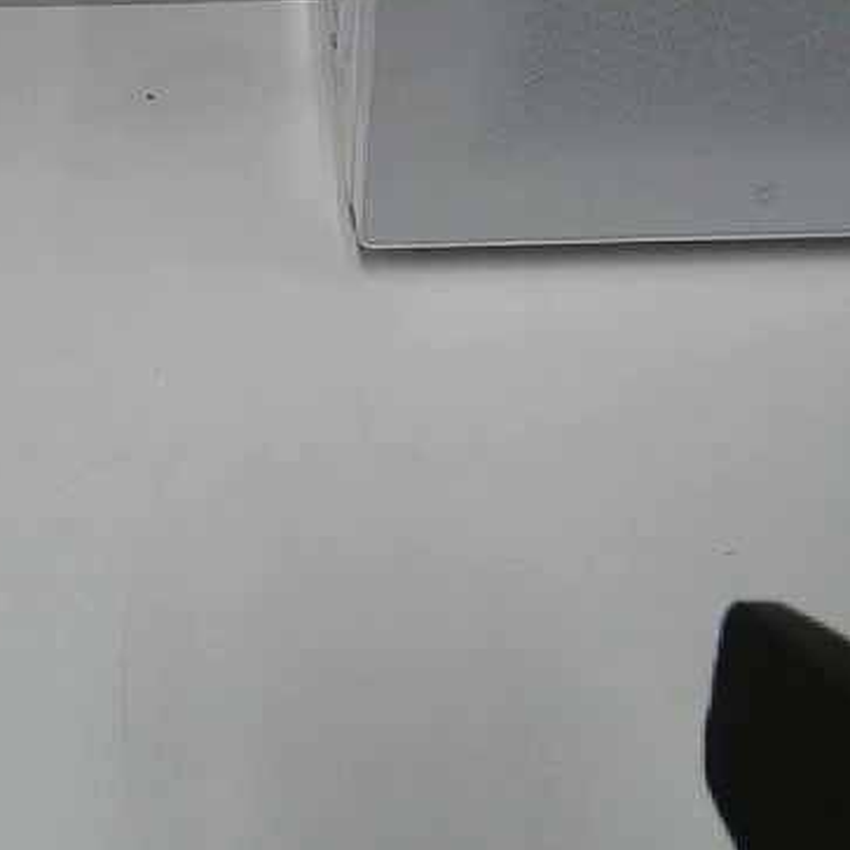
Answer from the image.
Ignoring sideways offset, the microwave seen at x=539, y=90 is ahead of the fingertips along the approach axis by 38.1 cm.
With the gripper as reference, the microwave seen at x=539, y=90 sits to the right.
